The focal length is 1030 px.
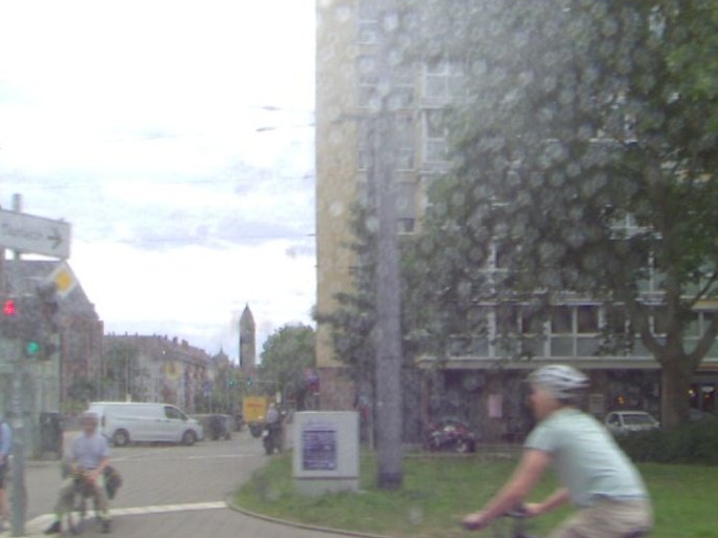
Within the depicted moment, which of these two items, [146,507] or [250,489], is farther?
[250,489]

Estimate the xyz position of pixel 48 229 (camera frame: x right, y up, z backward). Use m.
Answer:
(-4.31, 0.49, -14.66)

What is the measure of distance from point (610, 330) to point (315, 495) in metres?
21.8

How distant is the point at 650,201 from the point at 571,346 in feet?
25.6

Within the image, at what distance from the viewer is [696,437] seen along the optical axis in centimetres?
2926

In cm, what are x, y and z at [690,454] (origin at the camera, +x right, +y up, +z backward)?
(952, -510, -2911)

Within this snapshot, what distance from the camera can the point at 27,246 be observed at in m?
14.3

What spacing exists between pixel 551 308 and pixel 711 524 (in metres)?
24.6

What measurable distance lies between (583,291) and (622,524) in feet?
115

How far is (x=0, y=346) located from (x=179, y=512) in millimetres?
19073

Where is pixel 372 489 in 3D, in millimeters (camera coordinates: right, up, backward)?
(243, -3909, -18774)

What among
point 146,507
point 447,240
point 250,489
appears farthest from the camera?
point 447,240

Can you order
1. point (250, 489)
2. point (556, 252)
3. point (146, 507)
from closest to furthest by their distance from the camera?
point (146, 507) → point (250, 489) → point (556, 252)

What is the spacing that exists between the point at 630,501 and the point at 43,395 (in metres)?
31.5

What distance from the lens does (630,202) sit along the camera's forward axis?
131ft

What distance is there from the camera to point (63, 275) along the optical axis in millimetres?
14866

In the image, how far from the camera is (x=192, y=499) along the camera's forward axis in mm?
17858

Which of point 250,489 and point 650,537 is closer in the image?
point 650,537

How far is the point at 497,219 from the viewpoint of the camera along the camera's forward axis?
123 feet

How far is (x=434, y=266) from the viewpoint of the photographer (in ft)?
122

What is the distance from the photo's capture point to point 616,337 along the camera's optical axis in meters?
38.0

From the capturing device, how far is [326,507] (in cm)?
1552
